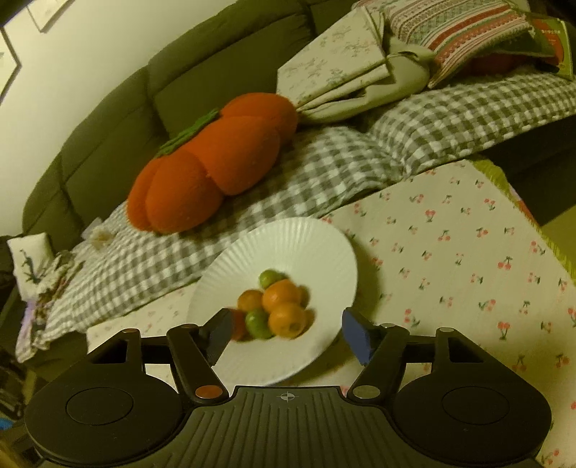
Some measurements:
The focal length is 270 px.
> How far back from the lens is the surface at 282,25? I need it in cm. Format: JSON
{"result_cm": 58.6}
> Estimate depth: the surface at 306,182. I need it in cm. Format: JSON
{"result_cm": 38.0}
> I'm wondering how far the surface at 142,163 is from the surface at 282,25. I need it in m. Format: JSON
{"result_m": 0.647}
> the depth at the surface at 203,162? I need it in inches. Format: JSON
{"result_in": 14.1}
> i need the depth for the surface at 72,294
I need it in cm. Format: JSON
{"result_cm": 52.9}
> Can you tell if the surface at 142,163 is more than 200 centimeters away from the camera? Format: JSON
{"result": false}
